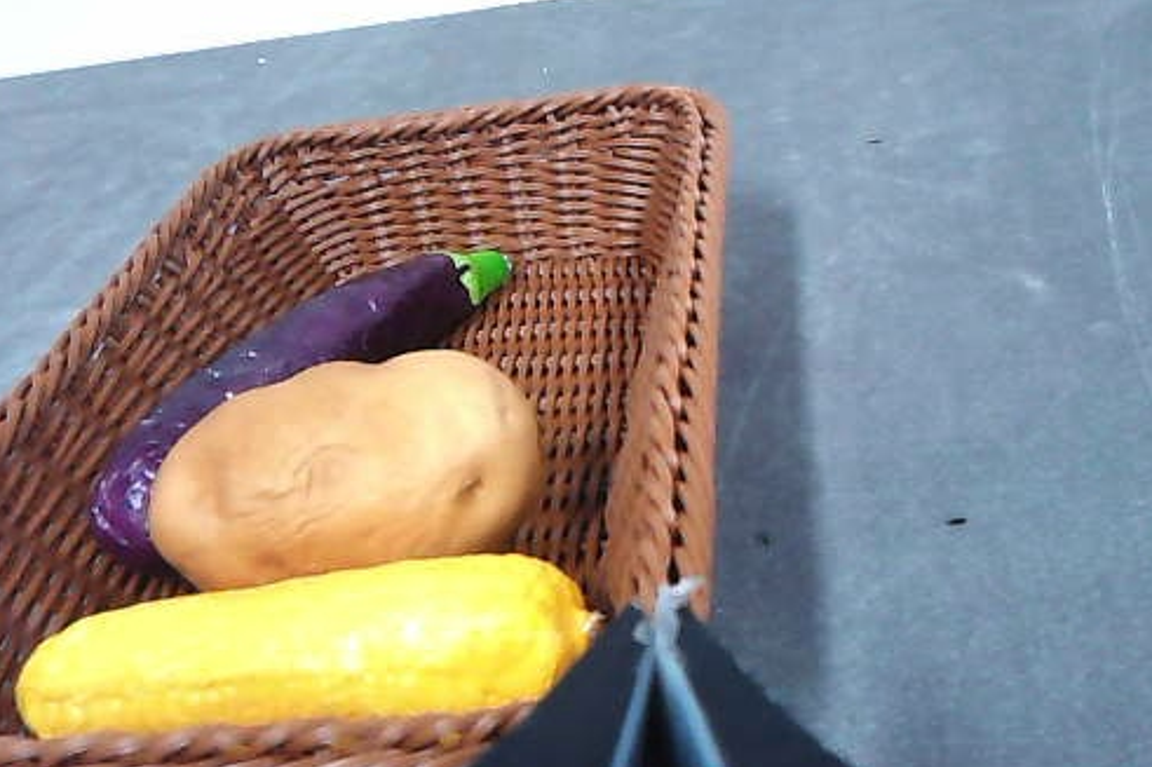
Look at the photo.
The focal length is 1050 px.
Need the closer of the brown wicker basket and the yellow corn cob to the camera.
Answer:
The yellow corn cob.
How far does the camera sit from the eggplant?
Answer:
Roughly 13.1 inches.
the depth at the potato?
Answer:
Roughly 9.5 inches.
